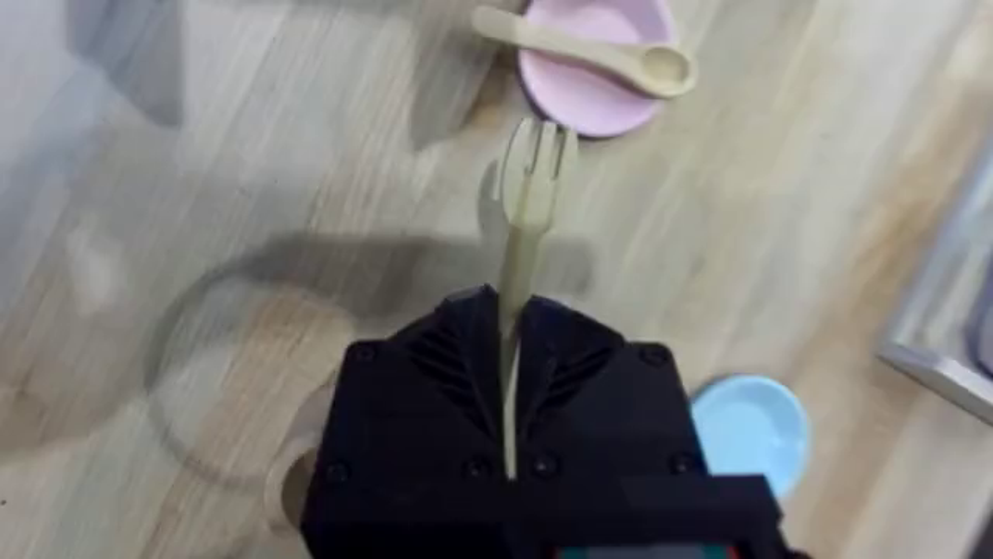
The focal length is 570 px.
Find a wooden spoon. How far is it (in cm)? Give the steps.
Location: (649, 64)
Edge pixels: (476, 31), (695, 78)
Size in pixels = √((695 − 476)² + (78 − 31)²) = 224 px
Physical size ≈ 10.6 cm
Distance from the camera = focal length × physical size ÷ size in pixels = 570 × 10.6 ÷ 224 = 27.0 cm
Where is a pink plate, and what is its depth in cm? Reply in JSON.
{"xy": [577, 95], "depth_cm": 27.1}
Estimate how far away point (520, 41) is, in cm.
25.3
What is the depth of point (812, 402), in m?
0.327
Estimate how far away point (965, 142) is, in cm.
32.3
